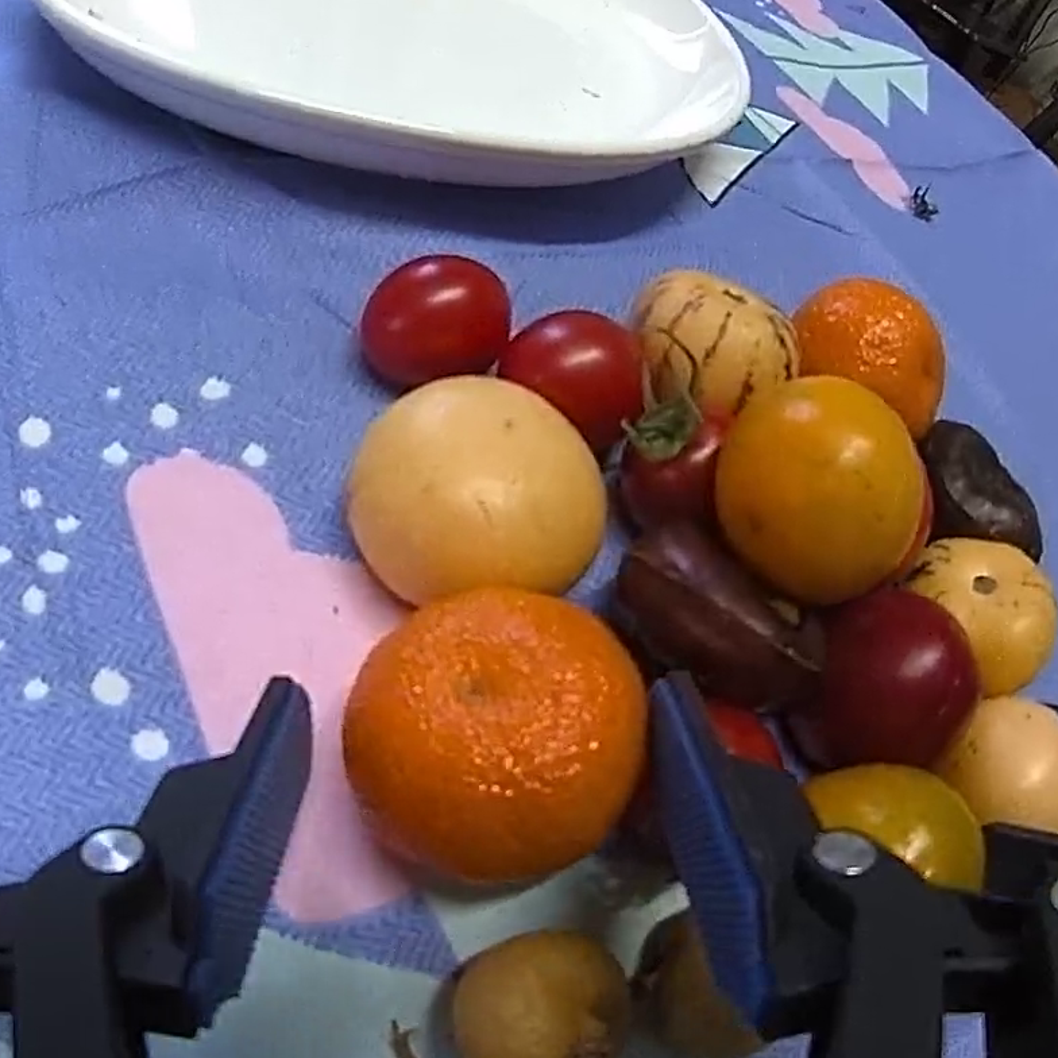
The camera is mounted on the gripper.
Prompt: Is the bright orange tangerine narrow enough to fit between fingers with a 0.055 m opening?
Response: Yep.

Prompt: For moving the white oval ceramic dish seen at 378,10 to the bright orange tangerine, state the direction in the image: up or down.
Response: Down.

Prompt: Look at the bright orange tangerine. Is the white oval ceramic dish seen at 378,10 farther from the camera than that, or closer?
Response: Farther.

